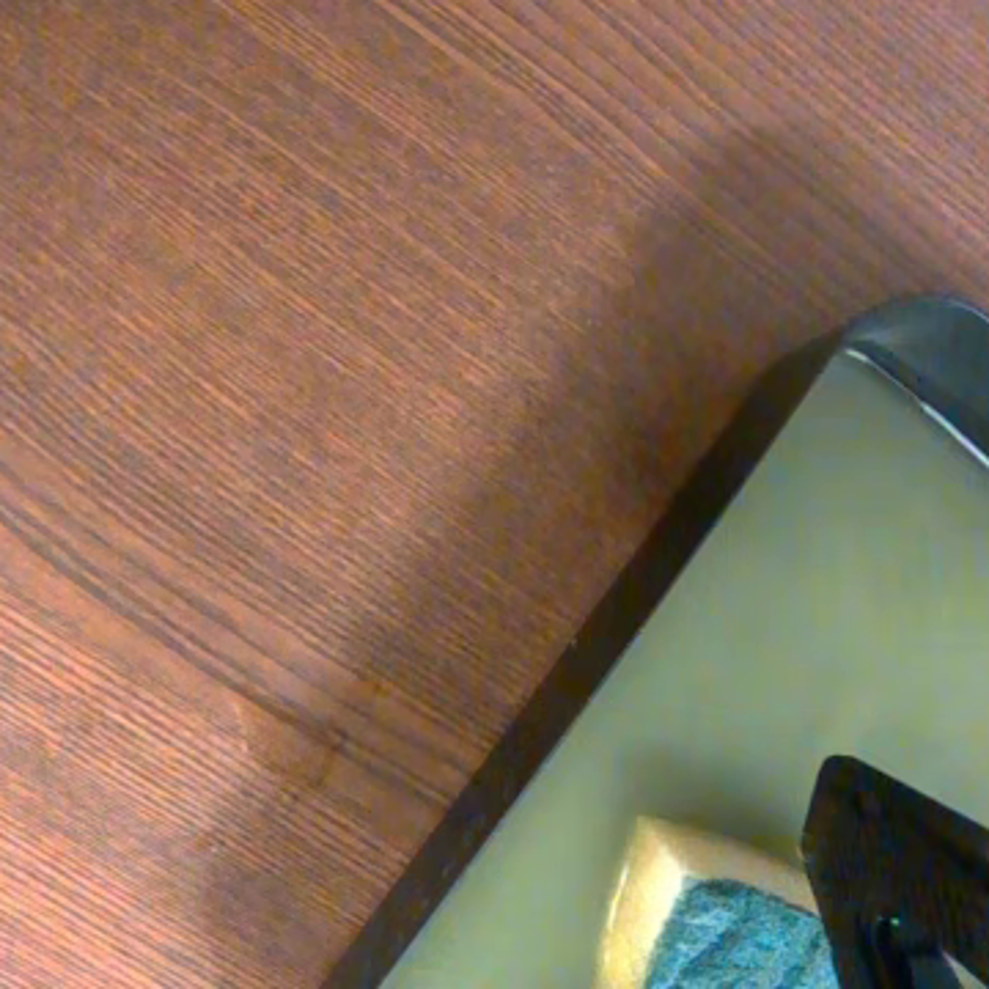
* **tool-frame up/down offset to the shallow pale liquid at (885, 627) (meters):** down 0.066
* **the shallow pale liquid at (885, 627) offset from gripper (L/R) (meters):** right 0.139
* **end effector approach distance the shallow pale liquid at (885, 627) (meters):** 0.130
